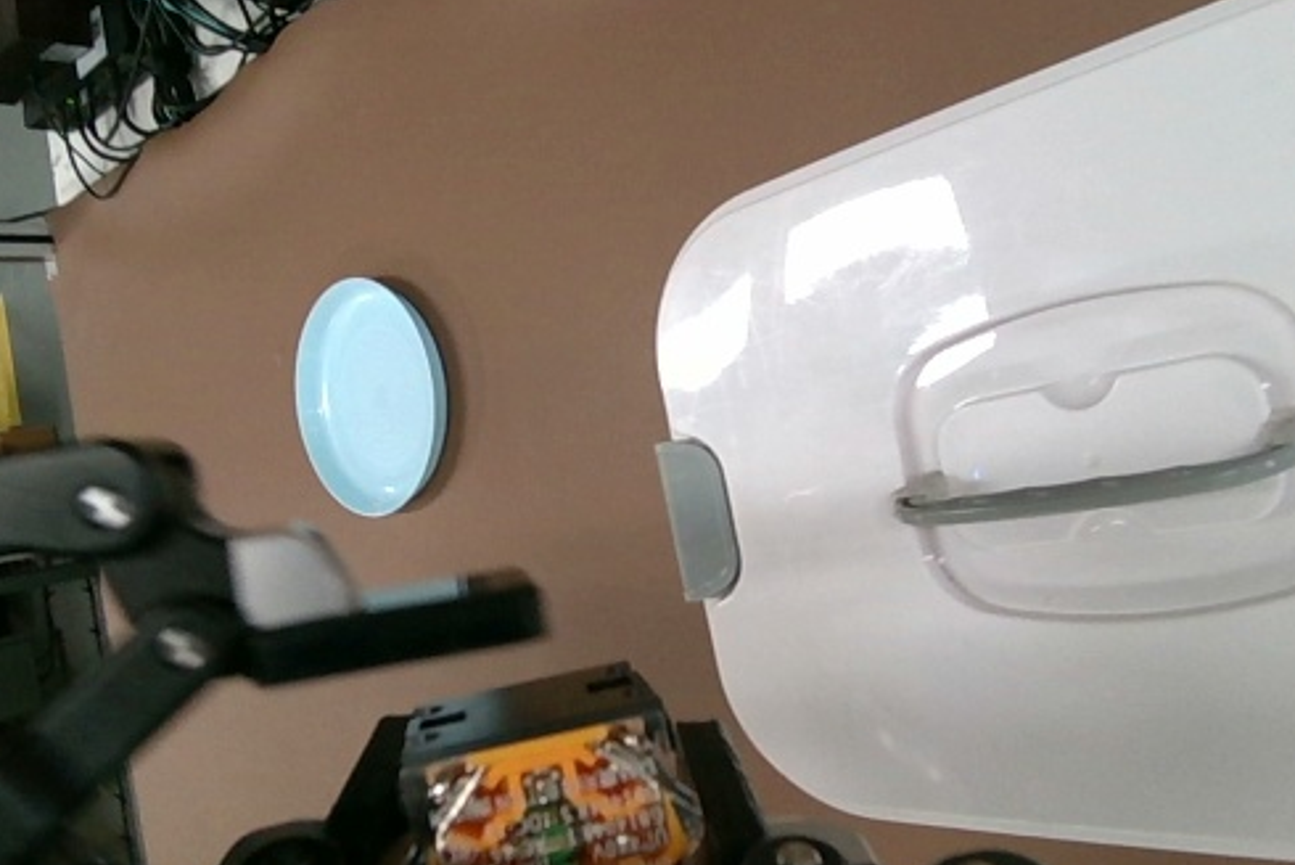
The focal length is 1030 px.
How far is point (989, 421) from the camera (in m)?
0.328
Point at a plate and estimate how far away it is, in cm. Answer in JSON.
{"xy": [371, 371], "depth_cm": 79.9}
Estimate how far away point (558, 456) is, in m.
0.682
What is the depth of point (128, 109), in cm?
106.0
